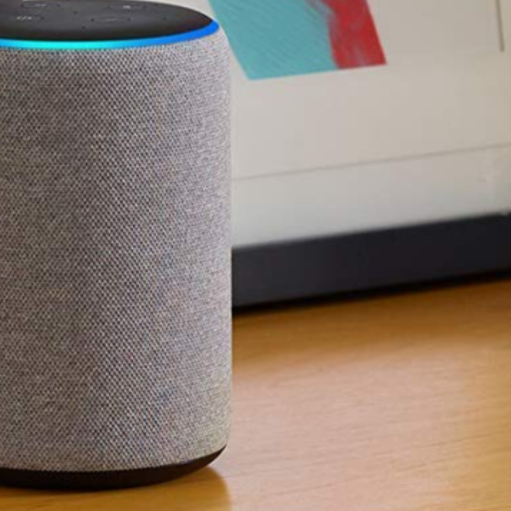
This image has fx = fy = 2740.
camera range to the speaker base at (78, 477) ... 88 cm
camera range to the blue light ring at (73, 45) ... 86 cm
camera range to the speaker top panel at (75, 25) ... 88 cm
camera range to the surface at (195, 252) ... 88 cm
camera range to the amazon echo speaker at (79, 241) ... 86 cm
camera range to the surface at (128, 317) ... 87 cm
